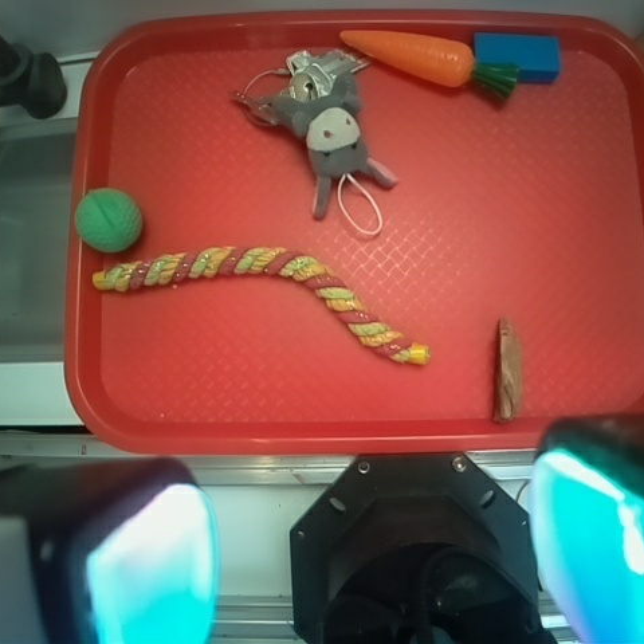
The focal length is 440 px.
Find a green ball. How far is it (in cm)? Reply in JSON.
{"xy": [109, 219], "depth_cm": 26.4}
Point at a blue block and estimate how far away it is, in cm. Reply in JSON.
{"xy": [517, 58], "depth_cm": 29.9}
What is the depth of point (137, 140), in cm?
30.1
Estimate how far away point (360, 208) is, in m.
0.298
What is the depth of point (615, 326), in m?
0.296
